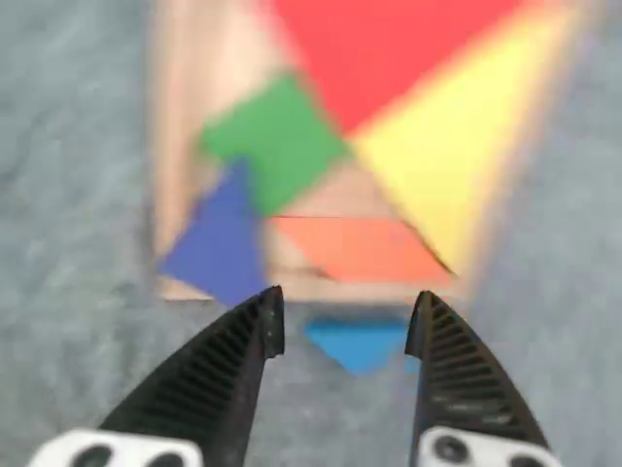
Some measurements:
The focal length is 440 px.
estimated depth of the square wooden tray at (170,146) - 14cm
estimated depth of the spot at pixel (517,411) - 8cm
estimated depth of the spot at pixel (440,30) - 13cm
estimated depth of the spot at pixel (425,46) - 13cm
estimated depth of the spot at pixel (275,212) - 15cm
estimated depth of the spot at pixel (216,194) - 14cm
